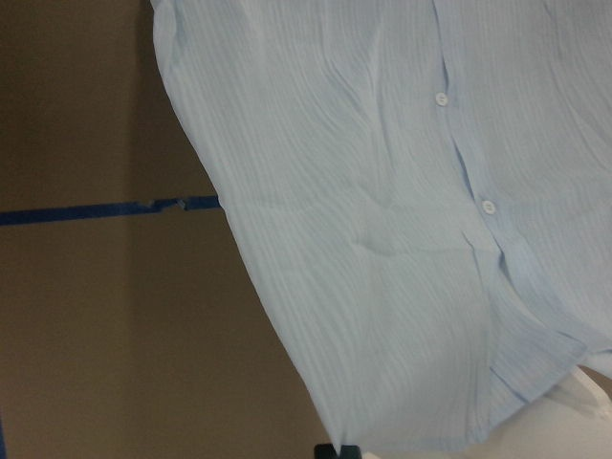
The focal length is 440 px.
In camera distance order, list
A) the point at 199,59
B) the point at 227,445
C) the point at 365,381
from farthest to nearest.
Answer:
the point at 227,445, the point at 199,59, the point at 365,381

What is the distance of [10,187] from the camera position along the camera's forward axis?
1.053 ft

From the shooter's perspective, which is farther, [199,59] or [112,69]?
[112,69]

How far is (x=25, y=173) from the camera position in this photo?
12.73 inches

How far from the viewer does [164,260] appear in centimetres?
34.4

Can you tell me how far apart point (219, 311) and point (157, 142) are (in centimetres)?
14.0

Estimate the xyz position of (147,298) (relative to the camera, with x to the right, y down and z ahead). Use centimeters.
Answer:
(-12.2, 5.1, 34.1)

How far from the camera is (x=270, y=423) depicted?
35.2cm

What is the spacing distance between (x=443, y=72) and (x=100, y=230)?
0.28 meters

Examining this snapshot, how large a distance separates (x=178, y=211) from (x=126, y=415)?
15.9 cm

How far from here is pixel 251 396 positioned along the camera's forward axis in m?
0.35

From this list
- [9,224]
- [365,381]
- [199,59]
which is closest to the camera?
[365,381]

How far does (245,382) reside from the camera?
35.1cm

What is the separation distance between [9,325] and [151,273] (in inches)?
4.21

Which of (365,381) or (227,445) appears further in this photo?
(227,445)

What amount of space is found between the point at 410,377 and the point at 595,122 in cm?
27.9

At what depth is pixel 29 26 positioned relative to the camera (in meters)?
0.33

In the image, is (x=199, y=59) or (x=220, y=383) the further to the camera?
(x=220, y=383)

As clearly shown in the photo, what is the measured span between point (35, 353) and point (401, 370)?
0.27m

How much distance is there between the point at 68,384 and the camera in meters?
0.33

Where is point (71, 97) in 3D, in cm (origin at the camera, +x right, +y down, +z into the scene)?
(-17.6, -10.1, 33.1)

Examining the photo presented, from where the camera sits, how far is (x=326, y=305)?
215 mm

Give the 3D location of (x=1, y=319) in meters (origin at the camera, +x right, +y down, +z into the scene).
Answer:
(-0.223, 0.064, 0.324)
